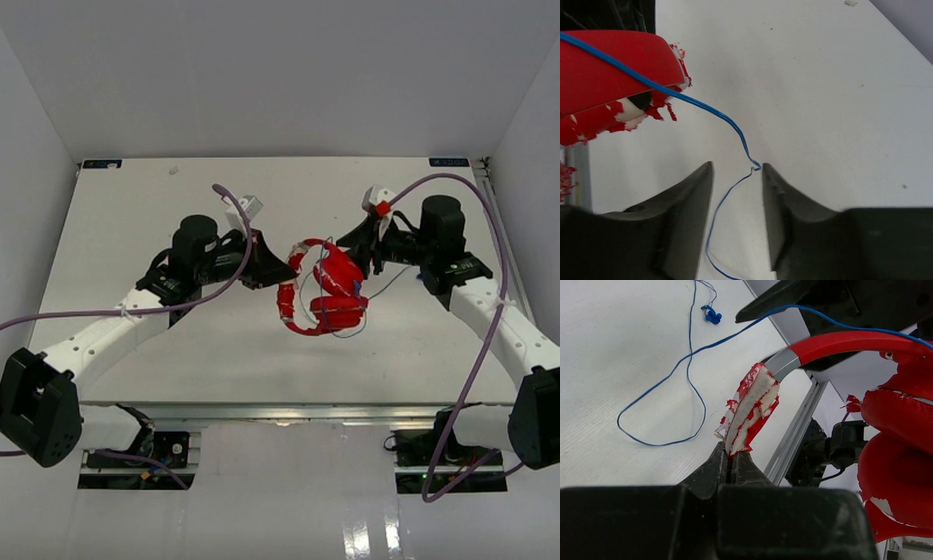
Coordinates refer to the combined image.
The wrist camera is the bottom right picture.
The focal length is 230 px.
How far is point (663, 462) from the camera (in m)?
0.34
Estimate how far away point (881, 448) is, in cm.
16.6
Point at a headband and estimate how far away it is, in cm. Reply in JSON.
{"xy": [752, 408], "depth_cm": 11.0}
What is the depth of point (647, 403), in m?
0.34
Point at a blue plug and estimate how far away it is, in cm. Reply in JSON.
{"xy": [713, 316], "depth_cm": 46.0}
